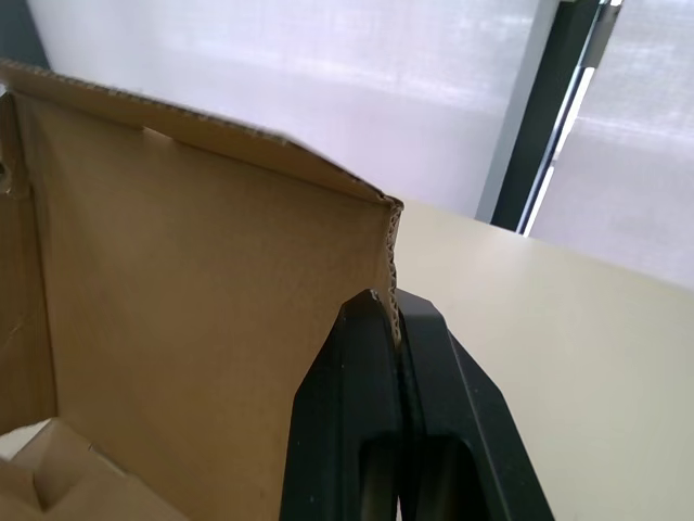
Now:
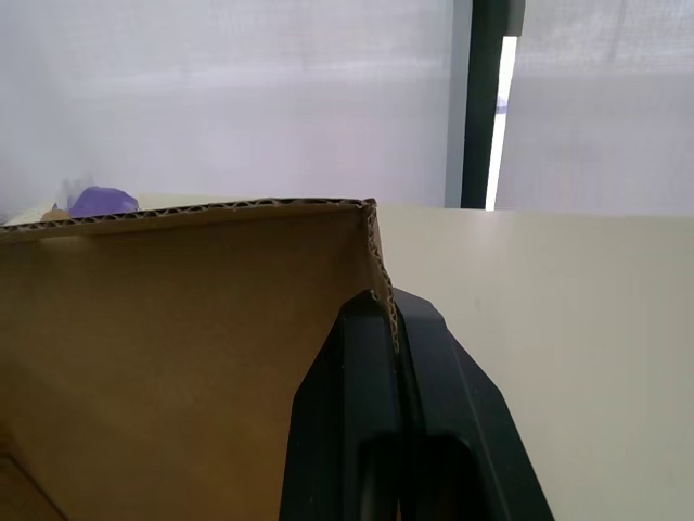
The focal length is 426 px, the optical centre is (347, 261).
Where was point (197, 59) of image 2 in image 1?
[279, 17]
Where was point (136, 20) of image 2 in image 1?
out of view
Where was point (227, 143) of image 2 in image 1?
[284, 108]
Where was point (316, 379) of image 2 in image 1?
on the gripper
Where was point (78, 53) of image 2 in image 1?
out of view
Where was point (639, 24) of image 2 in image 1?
out of view
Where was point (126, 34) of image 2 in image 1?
out of view
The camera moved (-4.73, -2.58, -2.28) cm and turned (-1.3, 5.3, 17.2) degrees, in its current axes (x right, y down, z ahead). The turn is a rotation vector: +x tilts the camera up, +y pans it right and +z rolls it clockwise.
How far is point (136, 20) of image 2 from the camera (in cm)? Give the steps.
In image 1: out of view, so can't triangulate
Estimated depth ≈ 68.6 cm
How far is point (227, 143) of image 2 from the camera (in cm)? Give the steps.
In image 1: (284, 108)
Lens distortion: small
With the camera's turn undone = (284, 108) rotated by (1.3, -5.3, -17.2) degrees = (197, 126)
Shift in x = 197 - 227 = -30 px
Pixels from centre = 197 - 347 = -150 px
Depth = (focal length * move right - pixels from centre * move ahead) / shift = (426 * (-4.73) - (-150) * (-2.28)) / (-30) = (-2014.98 - 342) / (-30) = -2356.98 / (-30) = 78.6 cm
